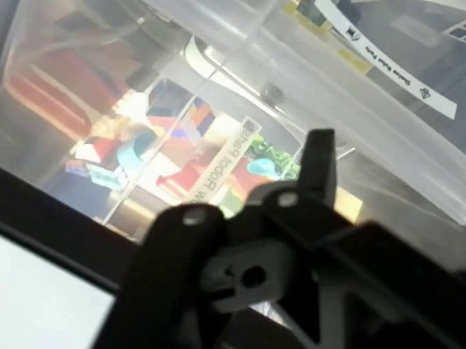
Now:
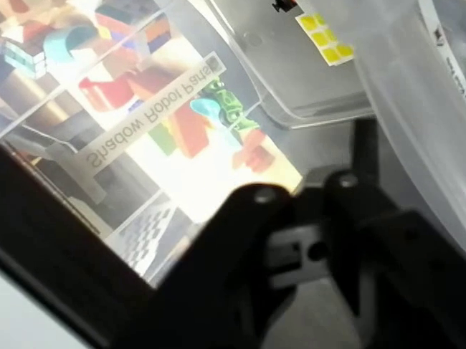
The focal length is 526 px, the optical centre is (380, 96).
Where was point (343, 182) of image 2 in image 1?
on the gripper
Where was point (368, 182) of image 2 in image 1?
on the gripper
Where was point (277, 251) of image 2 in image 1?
on the gripper
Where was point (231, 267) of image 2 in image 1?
on the gripper
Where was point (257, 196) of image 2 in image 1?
on the gripper
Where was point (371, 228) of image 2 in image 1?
on the gripper
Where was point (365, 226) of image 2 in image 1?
on the gripper
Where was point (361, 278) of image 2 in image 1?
on the gripper
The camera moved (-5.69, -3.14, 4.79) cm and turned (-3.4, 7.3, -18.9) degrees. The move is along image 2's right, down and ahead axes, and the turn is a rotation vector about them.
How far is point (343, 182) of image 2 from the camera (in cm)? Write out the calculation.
Match in image 1: it moves with the camera, so can't triangulate
Estimated depth: about 12.1 cm
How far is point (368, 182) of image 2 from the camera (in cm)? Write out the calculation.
Match in image 1: it moves with the camera, so can't triangulate
Estimated depth: about 12.3 cm
